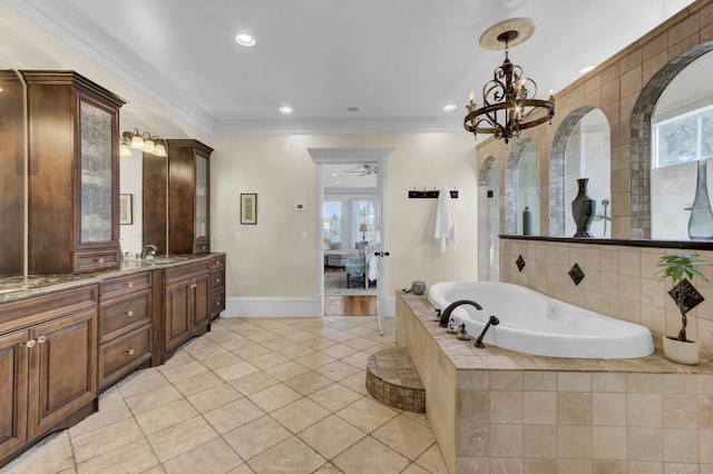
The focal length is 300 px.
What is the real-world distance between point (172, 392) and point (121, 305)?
733 millimetres

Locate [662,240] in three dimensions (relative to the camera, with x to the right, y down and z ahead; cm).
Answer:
(167, 2, 164)

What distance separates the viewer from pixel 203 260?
3.27 m

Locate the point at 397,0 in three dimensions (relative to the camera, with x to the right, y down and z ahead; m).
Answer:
(0.26, -1.50, 1.90)

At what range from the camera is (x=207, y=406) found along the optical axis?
1.99m

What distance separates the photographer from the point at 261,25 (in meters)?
2.14

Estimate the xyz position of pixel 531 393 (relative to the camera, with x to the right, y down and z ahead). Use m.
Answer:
(0.75, 0.67, 1.29)

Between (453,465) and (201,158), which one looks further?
(201,158)

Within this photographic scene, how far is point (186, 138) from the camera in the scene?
353 cm

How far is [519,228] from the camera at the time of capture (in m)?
3.56

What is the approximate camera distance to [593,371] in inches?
50.9

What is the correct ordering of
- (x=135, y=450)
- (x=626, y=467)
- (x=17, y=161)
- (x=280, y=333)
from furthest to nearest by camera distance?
(x=280, y=333)
(x=17, y=161)
(x=135, y=450)
(x=626, y=467)

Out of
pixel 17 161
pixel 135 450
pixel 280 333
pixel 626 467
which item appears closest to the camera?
pixel 626 467

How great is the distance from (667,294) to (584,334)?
1.62 ft

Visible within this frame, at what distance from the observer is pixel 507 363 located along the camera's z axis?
136 centimetres

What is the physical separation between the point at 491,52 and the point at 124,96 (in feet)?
10.3

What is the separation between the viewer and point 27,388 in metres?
1.50

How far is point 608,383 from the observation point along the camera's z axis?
50.4 inches

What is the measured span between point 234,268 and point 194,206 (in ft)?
3.18

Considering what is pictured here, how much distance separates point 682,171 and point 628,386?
299 cm

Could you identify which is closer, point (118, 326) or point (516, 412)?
point (516, 412)

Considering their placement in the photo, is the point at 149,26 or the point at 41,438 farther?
the point at 149,26

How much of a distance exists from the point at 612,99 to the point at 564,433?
7.16ft
